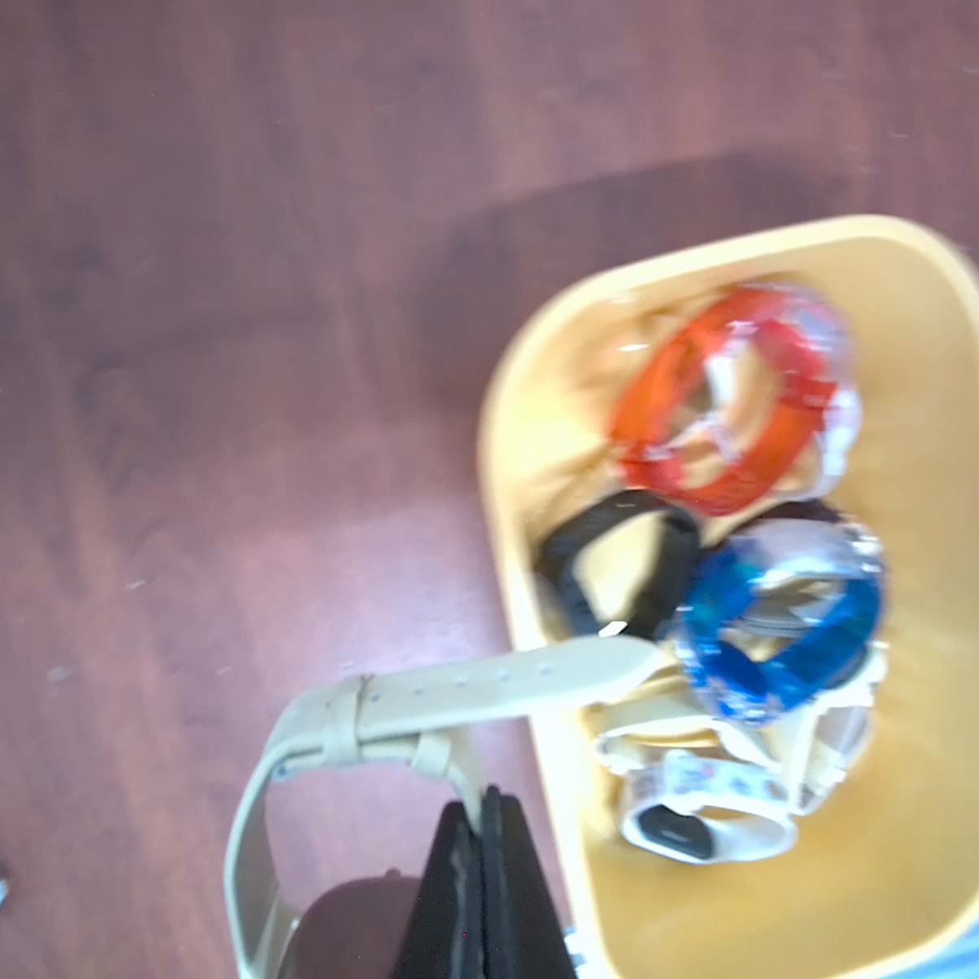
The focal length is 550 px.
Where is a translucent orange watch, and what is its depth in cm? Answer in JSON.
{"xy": [775, 317], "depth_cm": 18.0}
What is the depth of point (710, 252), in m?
0.157
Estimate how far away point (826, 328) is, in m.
0.179
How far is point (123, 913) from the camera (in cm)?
23.8
